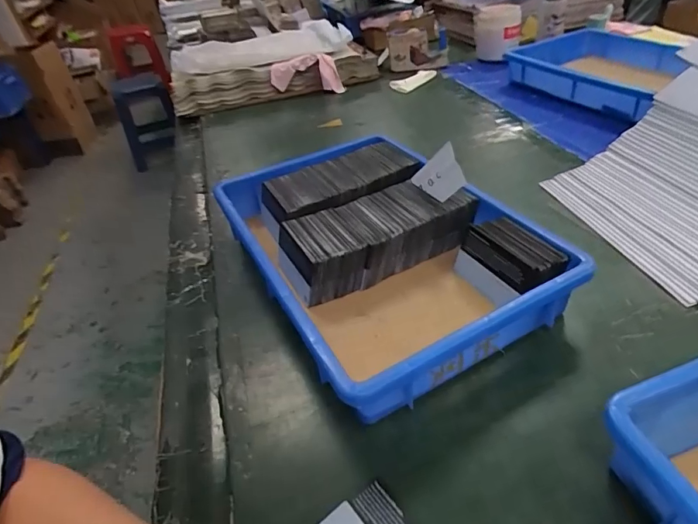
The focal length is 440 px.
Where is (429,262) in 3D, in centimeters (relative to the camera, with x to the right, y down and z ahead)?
(8.6, 0.0, 46.2)

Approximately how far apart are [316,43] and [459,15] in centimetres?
51.7

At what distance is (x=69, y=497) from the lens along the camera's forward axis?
11.88 inches

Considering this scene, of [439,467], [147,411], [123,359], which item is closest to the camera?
[439,467]

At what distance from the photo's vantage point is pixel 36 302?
1.661 metres

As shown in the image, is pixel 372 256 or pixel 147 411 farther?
pixel 147 411

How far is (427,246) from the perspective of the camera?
45.3 centimetres

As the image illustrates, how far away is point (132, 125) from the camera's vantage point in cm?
243.9

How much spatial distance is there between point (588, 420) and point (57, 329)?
1674mm

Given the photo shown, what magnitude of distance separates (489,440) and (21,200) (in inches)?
99.86

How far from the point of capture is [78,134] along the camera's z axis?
2484mm

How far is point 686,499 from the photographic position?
216 millimetres

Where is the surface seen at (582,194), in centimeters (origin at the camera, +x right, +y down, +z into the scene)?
(29.4, -8.4, 53.7)

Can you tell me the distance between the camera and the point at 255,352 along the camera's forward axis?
411mm

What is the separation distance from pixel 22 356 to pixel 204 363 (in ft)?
4.539

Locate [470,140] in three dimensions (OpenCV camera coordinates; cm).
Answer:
(19.1, -18.9, 68.0)

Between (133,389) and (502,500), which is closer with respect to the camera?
(502,500)

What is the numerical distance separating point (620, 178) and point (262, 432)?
0.497m

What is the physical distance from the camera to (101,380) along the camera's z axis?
1.405 metres

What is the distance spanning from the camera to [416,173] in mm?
486

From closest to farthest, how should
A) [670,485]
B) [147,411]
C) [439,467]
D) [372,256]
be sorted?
[670,485]
[439,467]
[372,256]
[147,411]

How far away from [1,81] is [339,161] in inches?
89.50

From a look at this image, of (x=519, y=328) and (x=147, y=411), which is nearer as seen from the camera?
(x=519, y=328)
